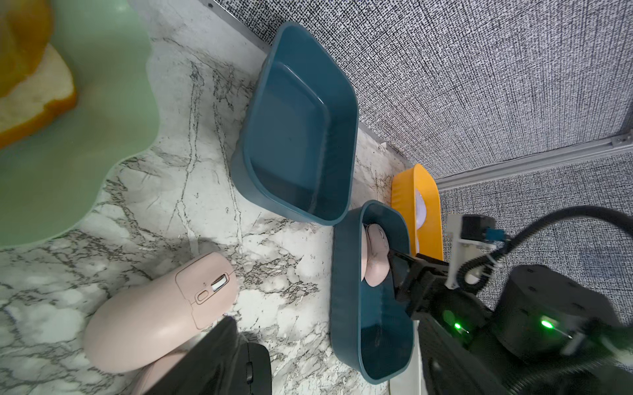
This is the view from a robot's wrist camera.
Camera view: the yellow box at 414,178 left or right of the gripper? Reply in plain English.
It's right for the yellow box.
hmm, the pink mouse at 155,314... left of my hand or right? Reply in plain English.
Hmm, left.
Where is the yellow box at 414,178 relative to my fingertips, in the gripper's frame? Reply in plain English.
Measured from the fingertips in the gripper's frame, the yellow box at 414,178 lies 20.0cm right, 9.0cm down and 38.9cm forward.
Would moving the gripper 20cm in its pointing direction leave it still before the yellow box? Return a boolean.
true
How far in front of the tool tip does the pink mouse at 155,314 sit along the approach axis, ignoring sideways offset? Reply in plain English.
Roughly 5.2cm.
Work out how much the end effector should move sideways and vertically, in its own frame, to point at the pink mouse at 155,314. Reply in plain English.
It's 12.8cm left and 6.1cm down in the gripper's frame.
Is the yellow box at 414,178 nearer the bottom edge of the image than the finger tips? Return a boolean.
False.
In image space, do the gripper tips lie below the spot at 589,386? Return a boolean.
False.
